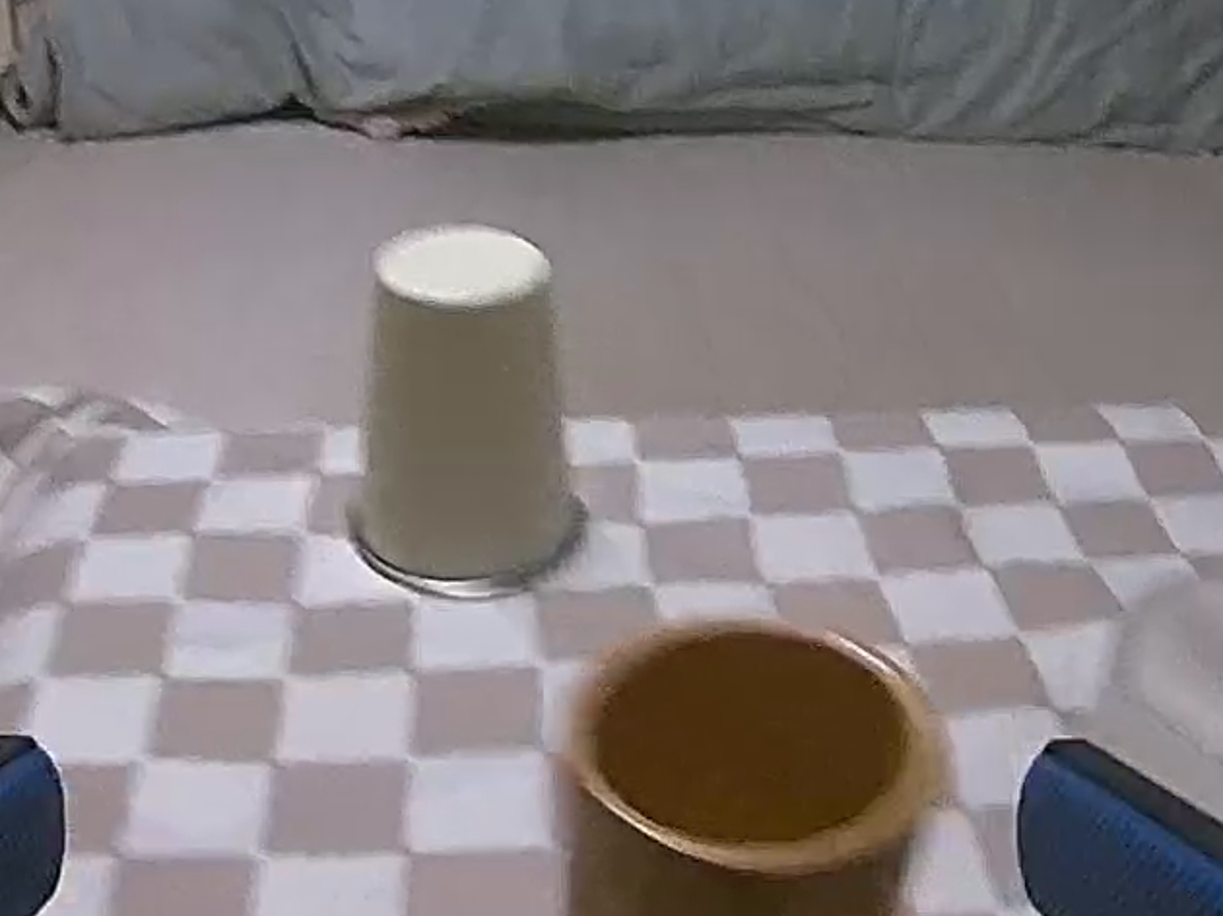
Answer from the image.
**Which side of the beige cup at pixel <462, 429> is the brown cup at pixel <754, 779> on in the image, left or right? Return JSON.**
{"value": "right"}

**In this photo, which way must the beige cup at pixel <462, 429> travel vertically to reach the brown cup at pixel <754, 779>: up or down? Return JSON.**
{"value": "down"}

**Looking at the brown cup at pixel <754, 779>, would the beige cup at pixel <462, 429> have to come closer to the camera or go farther from it to end up there? Return JSON.**
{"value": "closer"}

**Quick check: is the beige cup at pixel <462, 429> more than 3cm wide? Return JSON.**
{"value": true}

